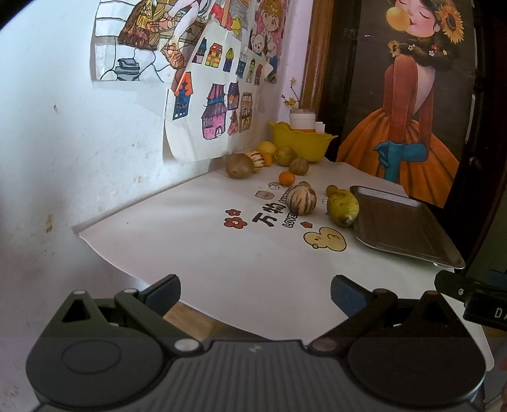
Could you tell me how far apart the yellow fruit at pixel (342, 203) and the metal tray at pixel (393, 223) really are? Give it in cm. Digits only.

15.3

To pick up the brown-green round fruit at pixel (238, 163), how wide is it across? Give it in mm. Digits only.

58

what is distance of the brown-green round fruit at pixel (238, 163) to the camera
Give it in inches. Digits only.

18.1

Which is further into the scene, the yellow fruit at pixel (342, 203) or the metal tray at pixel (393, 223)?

metal tray

